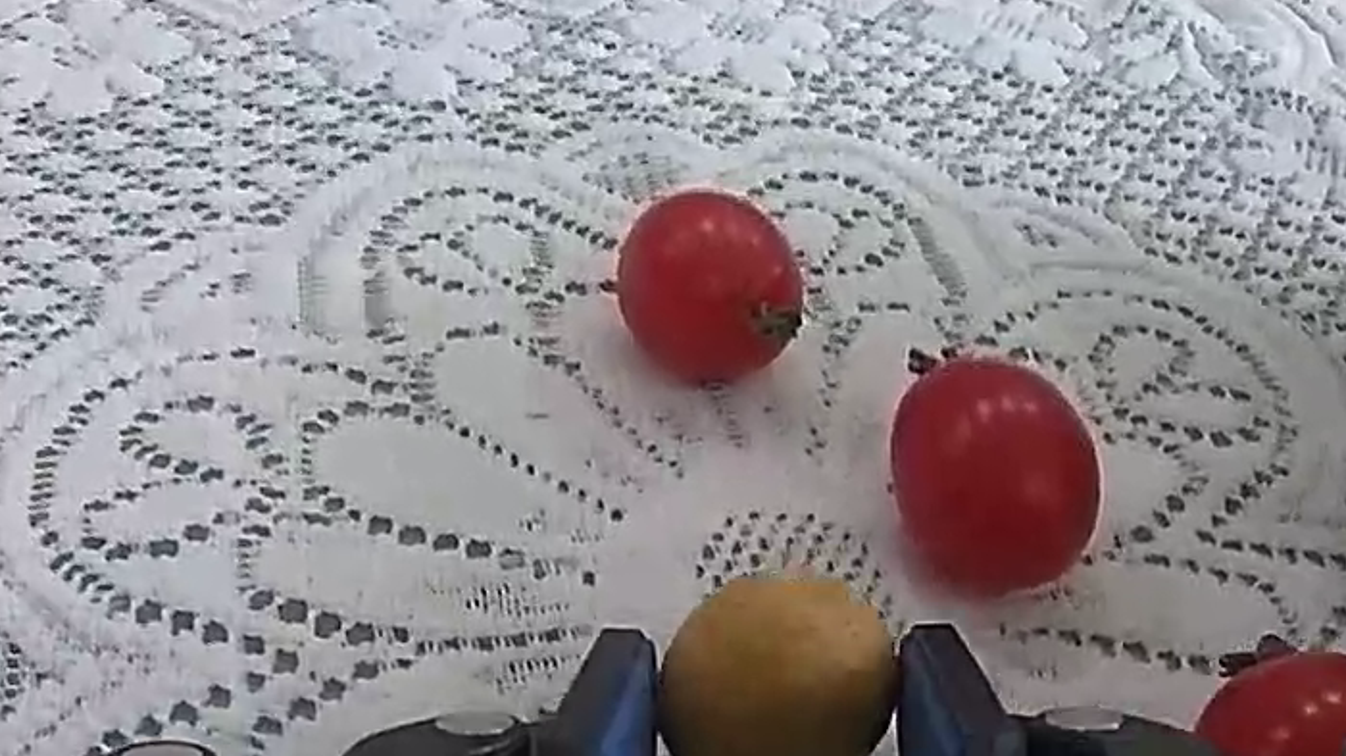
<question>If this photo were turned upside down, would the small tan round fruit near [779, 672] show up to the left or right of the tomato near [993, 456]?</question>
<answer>Right.</answer>
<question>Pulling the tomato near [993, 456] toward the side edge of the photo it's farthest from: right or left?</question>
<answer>Left.</answer>
